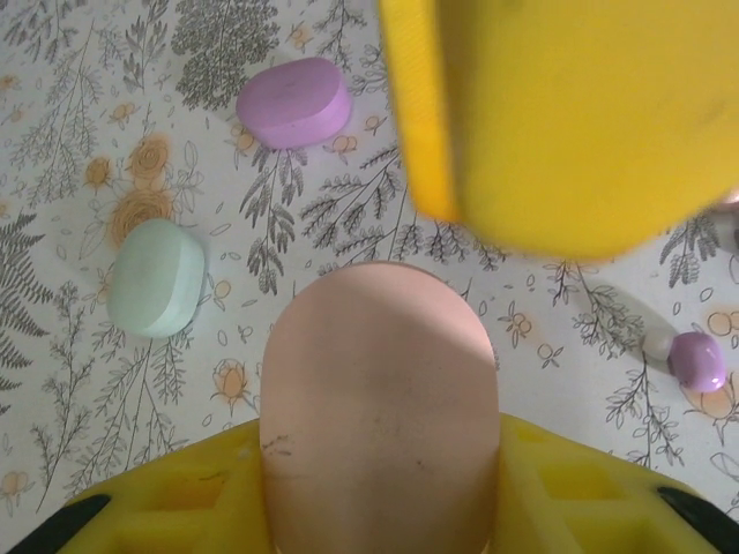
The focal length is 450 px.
what move in the camera's directions, left/right, up/down and forward/back, gets the pale green case at (157, 277) to where the purple case at (293, 103) is? Answer in metres. Count right and up and forward as positive. -> [0.064, 0.087, 0.008]
With the pink egg-shaped charging case at (381, 392) as the goal, is the required motion of the pale green case at (157, 277) to the left or to the right in the image? -> right
In the camera image, is the pale green case at (157, 277) up or down from the pink egg-shaped charging case at (381, 392)? -> up
width of the purple case at (293, 103) less than 0.09 m? -> Yes
Considering the gripper fingers open to 0.08 m, is the pale green case at (157, 277) too wide to fit between them? -> No
When the purple case at (293, 103) is the comparison point, does the pink egg-shaped charging case at (381, 392) sit farther from the camera or closer to it? -> closer
